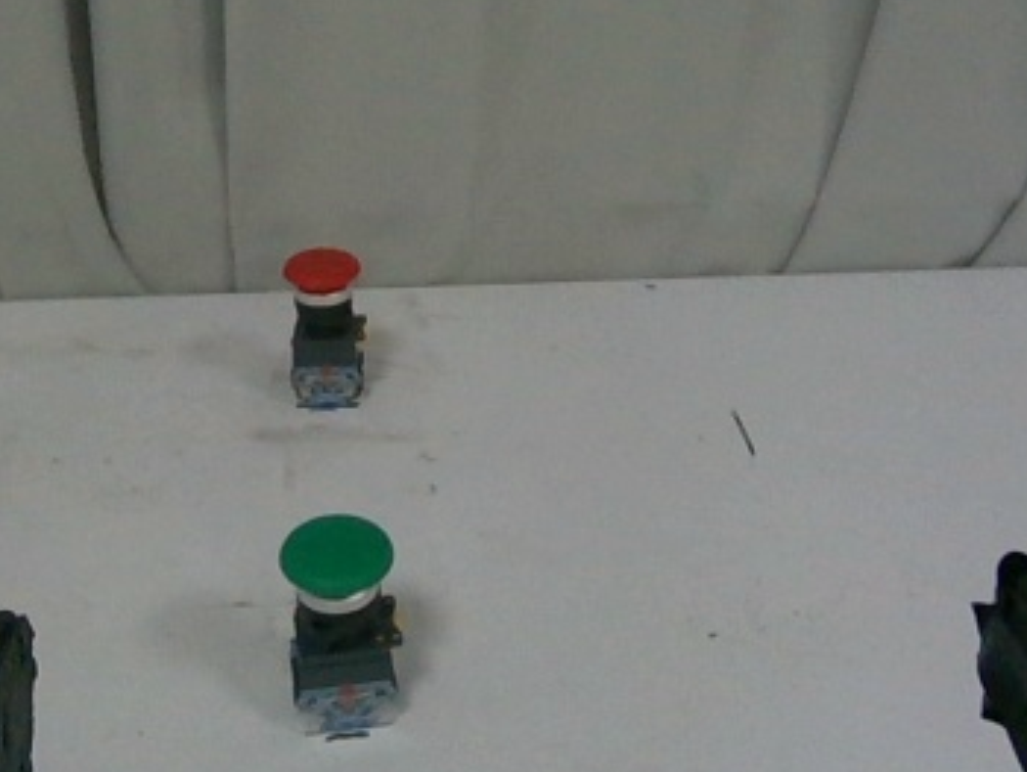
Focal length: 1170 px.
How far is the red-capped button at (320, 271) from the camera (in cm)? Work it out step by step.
Real size ≈ 3.7 cm
Edge pixels: (283, 271), (359, 271)
Size in the image = 359 - 283 = 76 px
Depth = focal length · real size / size in the image = 1170 · 3.7 / 76 = 57.0 cm
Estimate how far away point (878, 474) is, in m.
0.55
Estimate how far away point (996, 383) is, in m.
0.61
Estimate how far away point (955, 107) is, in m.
0.64
